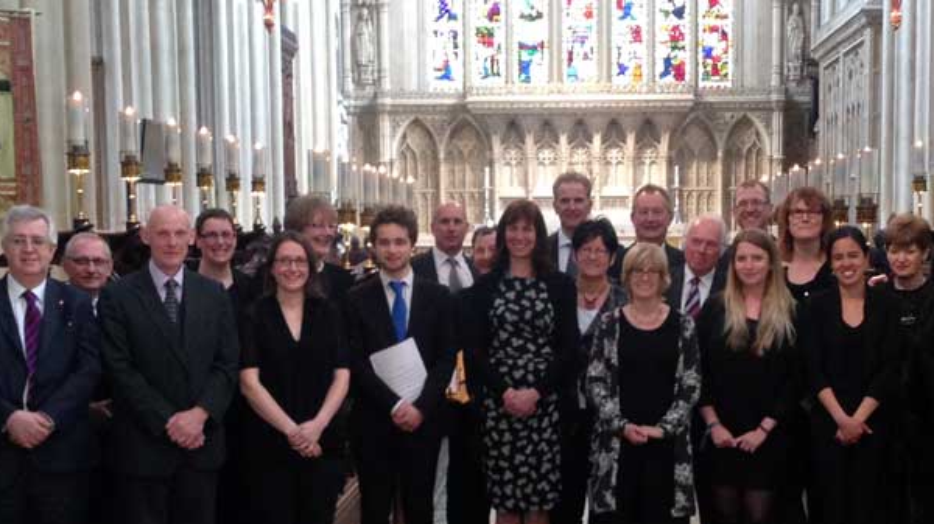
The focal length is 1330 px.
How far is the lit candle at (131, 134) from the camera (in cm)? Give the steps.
Edge pixels: (131, 105), (129, 154)
True size ~ 37.1 cm
Size in pixels = sqrt((131 - 129)**2 + (154 - 105)**2) = 49 px
Distance = focal length * true size / size in pixels = 1330 * 37.1 / 49 = 1007.0 cm
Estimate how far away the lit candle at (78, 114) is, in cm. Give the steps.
Edge pixels: (77, 89), (79, 145)
True size ~ 39.1 cm
Size in pixels = sqrt((79 - 77)**2 + (145 - 89)**2) = 56 px
Distance = focal length * true size / size in pixels = 1330 * 39.1 / 56 = 928.6 cm
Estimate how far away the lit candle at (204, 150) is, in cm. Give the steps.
Edge pixels: (205, 126), (205, 168)
True size ~ 39.5 cm
Size in pixels = 168 - 126 = 42 px
Distance = focal length * true size / size in pixels = 1330 * 39.5 / 42 = 1250.8 cm
